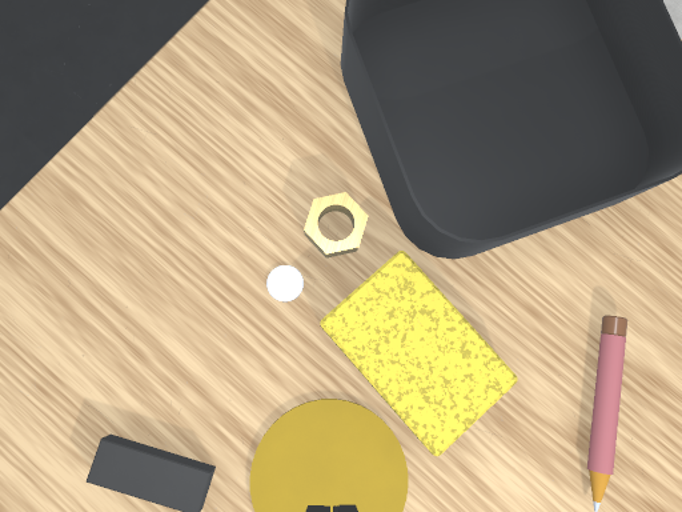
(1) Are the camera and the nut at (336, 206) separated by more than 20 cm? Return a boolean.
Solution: True
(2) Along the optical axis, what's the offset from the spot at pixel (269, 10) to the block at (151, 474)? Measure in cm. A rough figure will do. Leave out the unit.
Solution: -7
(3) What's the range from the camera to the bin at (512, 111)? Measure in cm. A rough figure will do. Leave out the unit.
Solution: 42
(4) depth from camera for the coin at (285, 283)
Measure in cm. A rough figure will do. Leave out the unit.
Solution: 40
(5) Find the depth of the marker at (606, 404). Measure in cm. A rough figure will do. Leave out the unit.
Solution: 38
